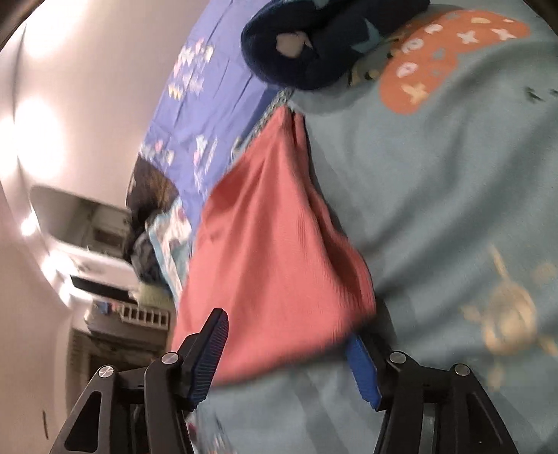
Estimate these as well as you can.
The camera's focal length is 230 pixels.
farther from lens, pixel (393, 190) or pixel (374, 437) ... Pixel (393, 190)
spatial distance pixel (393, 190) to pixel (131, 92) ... 1.45 m
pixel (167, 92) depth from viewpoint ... 0.94 m
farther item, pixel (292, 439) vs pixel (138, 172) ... Pixel (138, 172)
